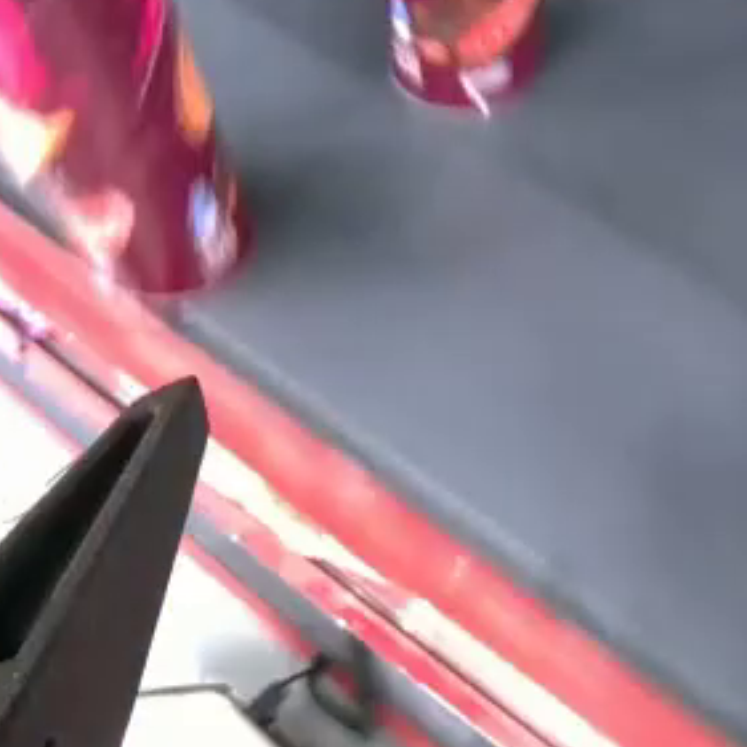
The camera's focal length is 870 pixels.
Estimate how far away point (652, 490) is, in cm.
30.8
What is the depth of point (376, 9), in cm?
42.0
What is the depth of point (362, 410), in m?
0.32
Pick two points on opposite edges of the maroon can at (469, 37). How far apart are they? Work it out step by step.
True size ≈ 6.2 cm
Endpoints: (392, 37), (538, 37)
Size in pixels = 538 - 392 = 146 px
